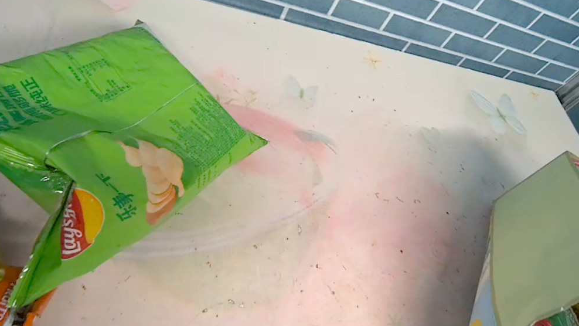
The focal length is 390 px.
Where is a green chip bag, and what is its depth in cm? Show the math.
Pixel: (107, 117)
Opposite edges: (59, 48), (143, 237)
Apparent size = sqrt((143 - 59)^2 + (237 - 48)^2) = 207 px
Actual size ≈ 13.7 cm
Distance from the camera = focal length * actual size / apparent size = 390 * 13.7 / 207 = 25.8 cm
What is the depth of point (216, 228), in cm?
34.8
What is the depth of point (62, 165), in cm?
21.4
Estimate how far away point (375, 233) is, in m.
0.422
